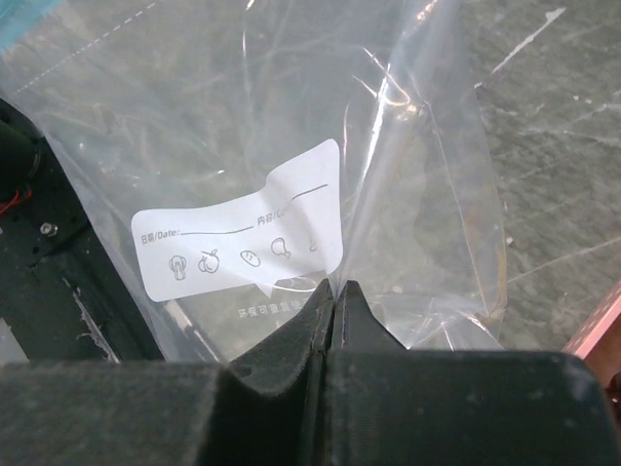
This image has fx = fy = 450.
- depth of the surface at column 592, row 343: 22.4cm
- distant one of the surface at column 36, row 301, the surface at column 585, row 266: The surface at column 36, row 301
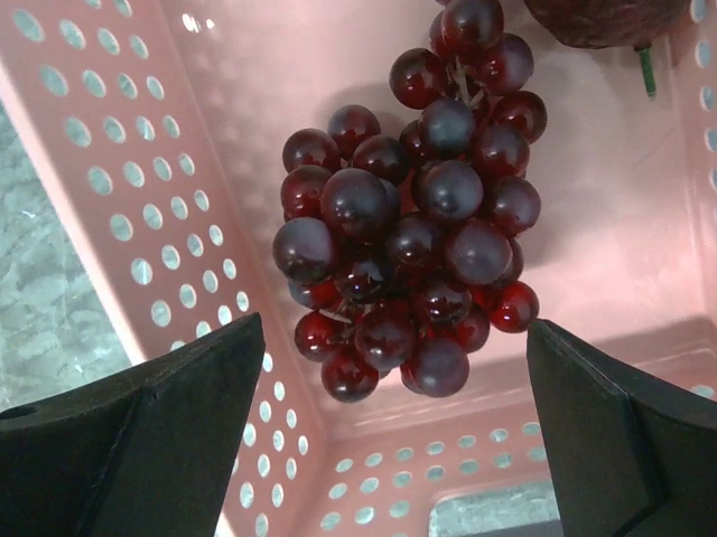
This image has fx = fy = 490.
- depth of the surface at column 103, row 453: 7.8cm
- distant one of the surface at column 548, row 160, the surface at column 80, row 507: The surface at column 548, row 160
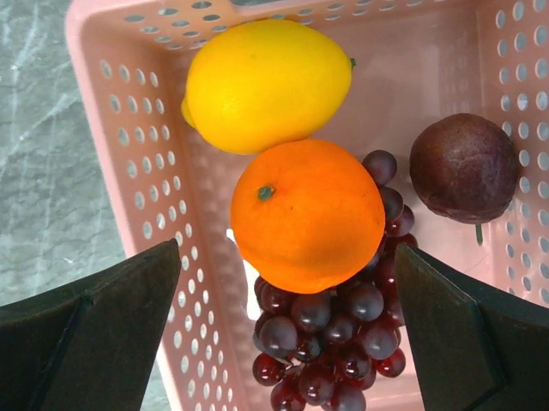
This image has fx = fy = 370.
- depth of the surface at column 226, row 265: 25.6cm
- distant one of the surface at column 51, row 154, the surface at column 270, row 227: The surface at column 51, row 154
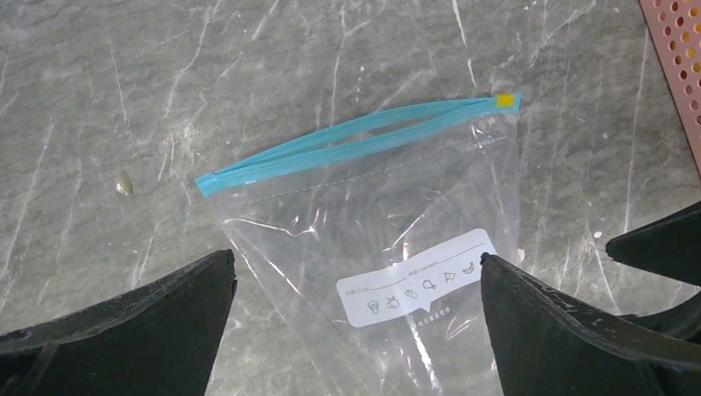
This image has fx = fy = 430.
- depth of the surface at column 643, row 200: 38.3cm
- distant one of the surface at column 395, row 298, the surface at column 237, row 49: The surface at column 237, row 49
